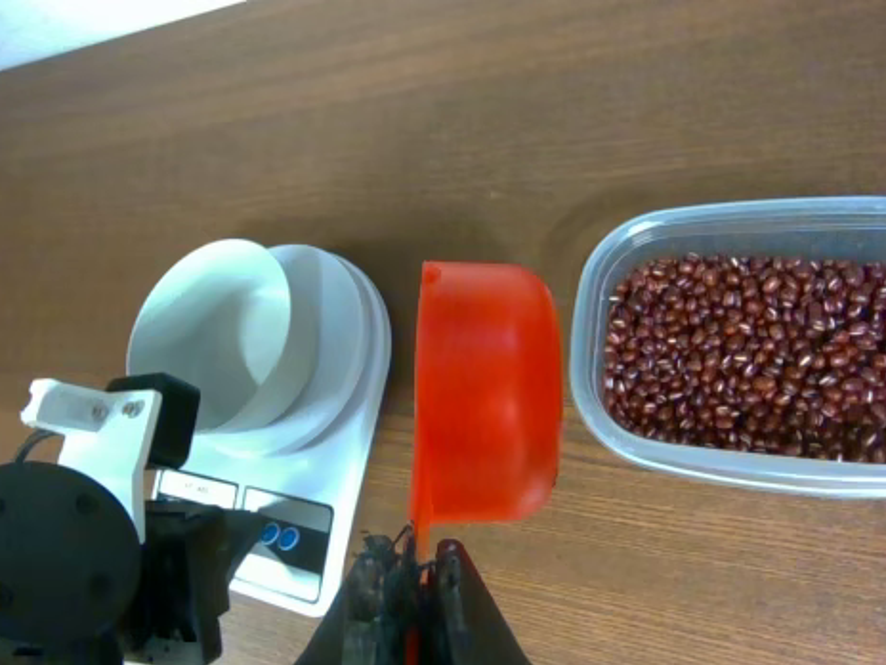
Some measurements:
Would you say the small white digital scale at pixel 283,469 is closer to the viewer than the orange-red plastic measuring scoop at pixel 487,436, or farther from the viewer?
1: closer
2: farther

2

Hey, can you tell me if the orange-red plastic measuring scoop at pixel 487,436 is narrower than 5.7 cm?
1: No
2: Yes

2

Given the small white digital scale at pixel 283,469, is the orange-red plastic measuring scoop at pixel 487,436 left or right of it in the image?
1: left
2: right

2

